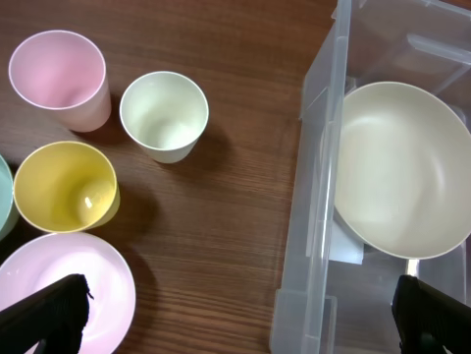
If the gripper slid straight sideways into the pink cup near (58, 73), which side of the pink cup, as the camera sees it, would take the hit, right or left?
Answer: Right
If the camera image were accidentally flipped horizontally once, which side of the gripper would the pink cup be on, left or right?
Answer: Right
